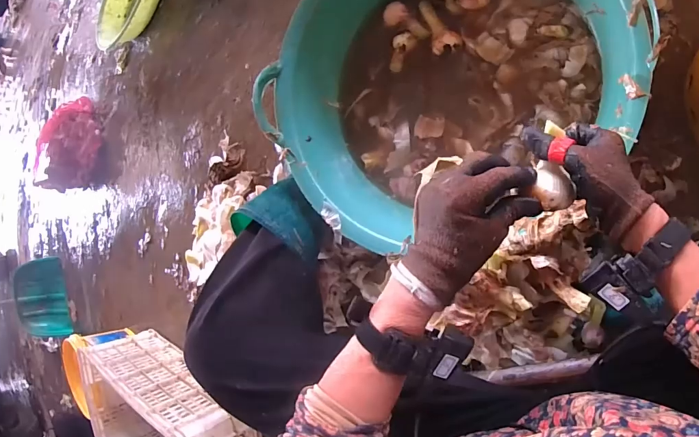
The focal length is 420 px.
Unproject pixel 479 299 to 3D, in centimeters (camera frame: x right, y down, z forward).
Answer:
(16.0, 10.3, 50.5)

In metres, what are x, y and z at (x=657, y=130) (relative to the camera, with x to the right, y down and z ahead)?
(0.464, -0.145, 0.516)

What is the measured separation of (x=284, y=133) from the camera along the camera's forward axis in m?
0.657

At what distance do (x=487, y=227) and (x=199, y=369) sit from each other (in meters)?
0.371

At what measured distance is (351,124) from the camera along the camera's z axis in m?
0.713

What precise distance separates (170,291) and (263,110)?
761mm

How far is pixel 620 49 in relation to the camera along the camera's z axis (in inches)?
17.12

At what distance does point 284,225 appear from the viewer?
0.622 meters

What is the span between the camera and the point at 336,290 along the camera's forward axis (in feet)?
2.566

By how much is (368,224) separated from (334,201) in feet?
0.198

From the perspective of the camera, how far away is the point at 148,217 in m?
1.228

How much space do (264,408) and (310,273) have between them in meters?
0.219

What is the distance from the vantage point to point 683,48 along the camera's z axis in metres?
0.478

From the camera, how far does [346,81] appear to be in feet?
2.361

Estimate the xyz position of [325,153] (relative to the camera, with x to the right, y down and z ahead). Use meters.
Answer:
(-0.041, -0.100, 0.667)

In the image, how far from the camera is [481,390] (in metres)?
0.402
